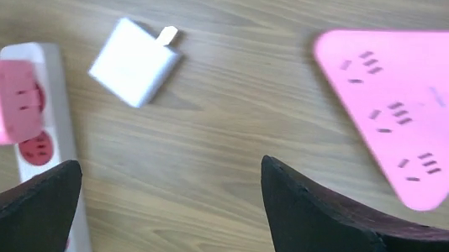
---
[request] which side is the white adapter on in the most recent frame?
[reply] Left
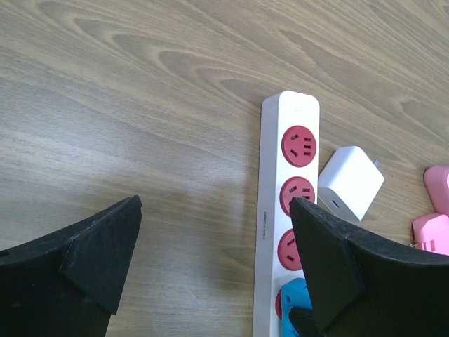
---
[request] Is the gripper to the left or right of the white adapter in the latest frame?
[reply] Left
